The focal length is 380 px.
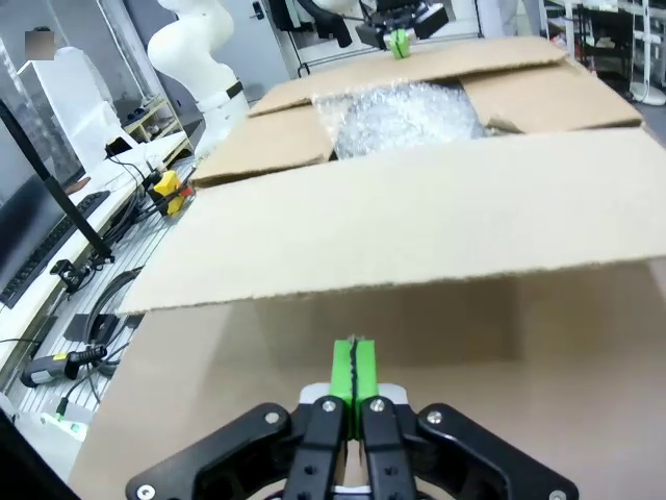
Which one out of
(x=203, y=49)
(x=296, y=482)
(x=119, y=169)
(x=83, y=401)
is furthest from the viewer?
(x=119, y=169)

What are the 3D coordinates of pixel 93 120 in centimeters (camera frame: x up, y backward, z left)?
(41.2, -89.1, 71.4)

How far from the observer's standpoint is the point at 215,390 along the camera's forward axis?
26.4 centimetres

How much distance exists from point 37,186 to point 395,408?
123.0 centimetres

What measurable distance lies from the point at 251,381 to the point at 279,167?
159 millimetres

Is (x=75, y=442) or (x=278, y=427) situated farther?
(x=75, y=442)

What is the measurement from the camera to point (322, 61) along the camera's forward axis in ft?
12.175

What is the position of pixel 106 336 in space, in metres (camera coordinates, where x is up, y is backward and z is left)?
(-0.139, -0.568, 0.403)

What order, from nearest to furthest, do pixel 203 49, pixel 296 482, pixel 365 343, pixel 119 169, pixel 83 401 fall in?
pixel 296 482 < pixel 365 343 < pixel 83 401 < pixel 203 49 < pixel 119 169

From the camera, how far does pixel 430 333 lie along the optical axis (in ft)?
0.816

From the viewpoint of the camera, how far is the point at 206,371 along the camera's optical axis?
0.279 m

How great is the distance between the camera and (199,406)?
25.5cm

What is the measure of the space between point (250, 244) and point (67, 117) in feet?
3.076

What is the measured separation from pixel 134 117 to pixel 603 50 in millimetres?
3810

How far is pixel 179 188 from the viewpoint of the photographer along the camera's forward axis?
801mm

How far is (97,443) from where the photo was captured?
24.7cm

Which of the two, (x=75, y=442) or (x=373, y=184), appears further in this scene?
(x=75, y=442)

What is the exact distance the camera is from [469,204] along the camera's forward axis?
16.4 centimetres

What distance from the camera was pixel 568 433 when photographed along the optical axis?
0.548 feet

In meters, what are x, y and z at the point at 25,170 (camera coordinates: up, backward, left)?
(0.266, -0.818, 0.924)

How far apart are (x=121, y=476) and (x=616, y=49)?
309.5 centimetres

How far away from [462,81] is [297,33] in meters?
3.967

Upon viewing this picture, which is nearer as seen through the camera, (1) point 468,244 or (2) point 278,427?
(2) point 278,427
